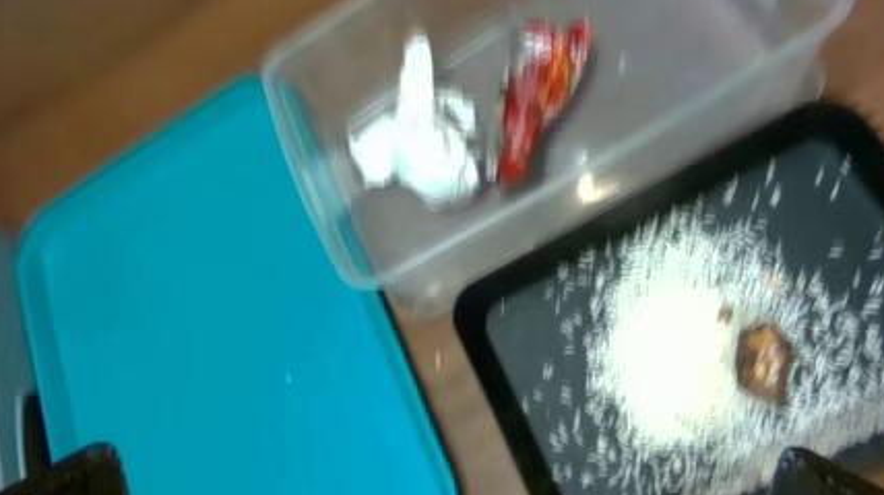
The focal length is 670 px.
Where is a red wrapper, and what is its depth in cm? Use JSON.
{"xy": [544, 73], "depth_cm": 46.1}
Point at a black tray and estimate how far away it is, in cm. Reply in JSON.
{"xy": [502, 302], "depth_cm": 45.3}
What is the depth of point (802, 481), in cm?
8.6
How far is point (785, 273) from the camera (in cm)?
39.9
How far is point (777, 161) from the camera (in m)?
0.417
